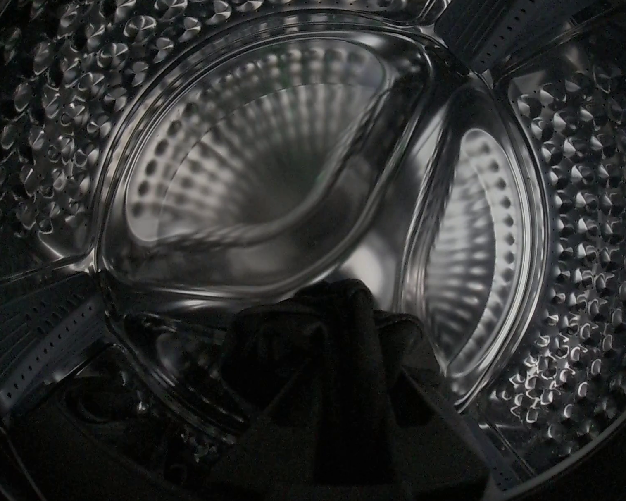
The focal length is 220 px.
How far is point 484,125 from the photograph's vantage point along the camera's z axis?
15.8cm

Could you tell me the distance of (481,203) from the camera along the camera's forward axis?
0.602 feet

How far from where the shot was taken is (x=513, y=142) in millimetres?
156

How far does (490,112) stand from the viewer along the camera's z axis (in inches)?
5.99

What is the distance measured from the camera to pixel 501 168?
6.75 inches

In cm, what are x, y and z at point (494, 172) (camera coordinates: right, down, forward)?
(19.9, -8.4, 17.6)

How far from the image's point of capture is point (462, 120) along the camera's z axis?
0.516ft

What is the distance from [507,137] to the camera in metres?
0.158

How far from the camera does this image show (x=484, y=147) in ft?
0.549

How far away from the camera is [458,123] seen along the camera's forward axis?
157 mm
